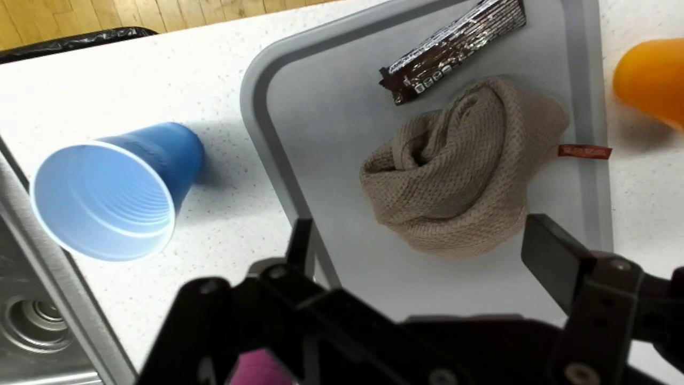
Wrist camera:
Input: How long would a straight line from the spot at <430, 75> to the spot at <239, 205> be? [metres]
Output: 0.221 meters
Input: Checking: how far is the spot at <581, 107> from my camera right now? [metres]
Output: 0.352 meters
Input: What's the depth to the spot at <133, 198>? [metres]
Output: 0.327 meters
